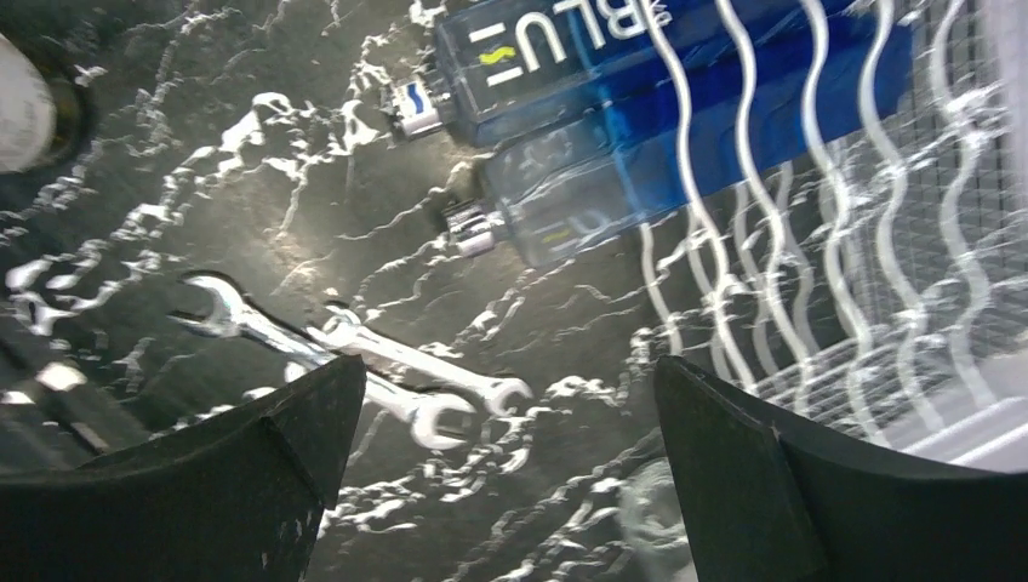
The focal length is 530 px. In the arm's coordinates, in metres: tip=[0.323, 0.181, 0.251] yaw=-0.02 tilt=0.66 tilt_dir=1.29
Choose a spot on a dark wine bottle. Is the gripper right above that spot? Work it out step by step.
Dark wine bottle: pixel (44, 114)
Going straight down, the gripper lands at: (440, 245)
Error right in the picture ~ -0.203 m
Error up in the picture ~ 0.081 m
Picture right, in the arm's axes = (cos(yaw), sin(yaw)) = (cos(-0.02), sin(-0.02)) = (1.000, -0.020)
Picture up, in the arm's axes = (-sin(yaw), cos(yaw)) = (0.020, 1.000)
Move = error right * picture right + error up * picture up = -0.203 * (1.000, -0.020) + 0.081 * (0.020, 1.000) = (-0.201, 0.085) m
New position = tip + move = (0.323, 0.181) + (-0.201, 0.085) = (0.122, 0.266) m
Distance to move = sqrt((-0.201)**2 + 0.085**2) = 0.218 m
Lined up (within 0.02 m)? 0.218 >= 0.02, so no
